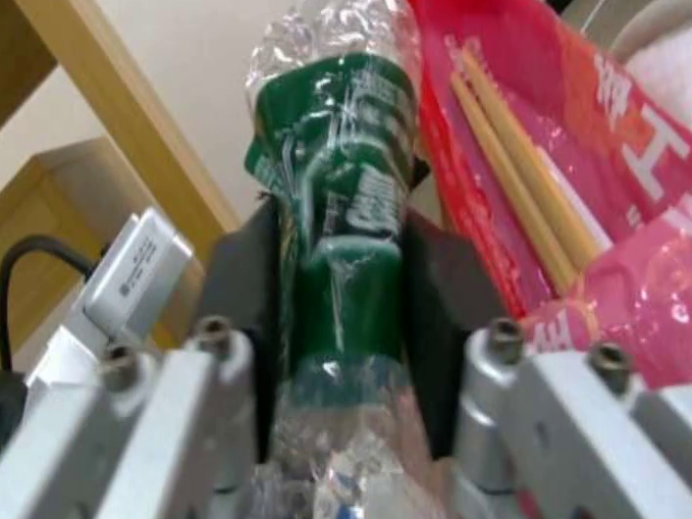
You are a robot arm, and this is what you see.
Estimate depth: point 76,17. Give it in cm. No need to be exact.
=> That's 27 cm.
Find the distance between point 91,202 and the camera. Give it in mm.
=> 436 mm or so.
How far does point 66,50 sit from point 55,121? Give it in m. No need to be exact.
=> They're about 0.66 m apart.
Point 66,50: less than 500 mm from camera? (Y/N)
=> Y.
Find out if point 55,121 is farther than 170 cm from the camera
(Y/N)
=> N.
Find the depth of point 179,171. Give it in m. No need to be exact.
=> Somewhere near 0.29 m.
